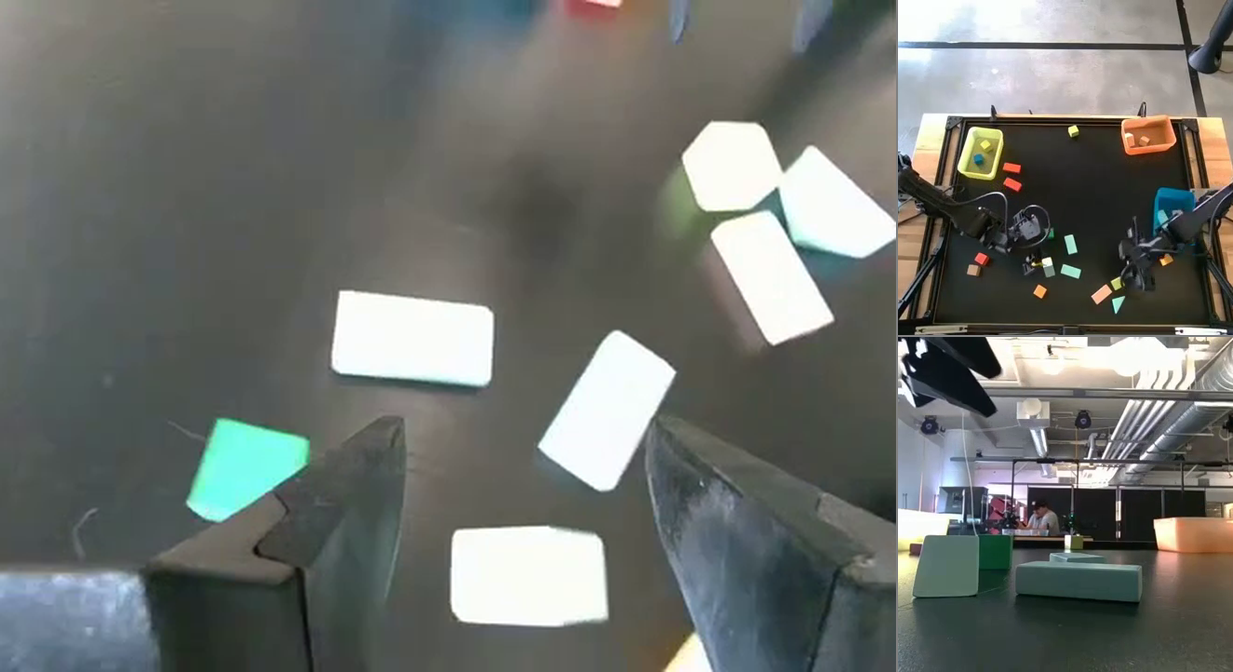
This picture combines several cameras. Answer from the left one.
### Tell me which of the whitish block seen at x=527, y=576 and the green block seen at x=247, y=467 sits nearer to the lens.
The green block

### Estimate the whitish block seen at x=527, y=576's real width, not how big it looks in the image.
0.035 m

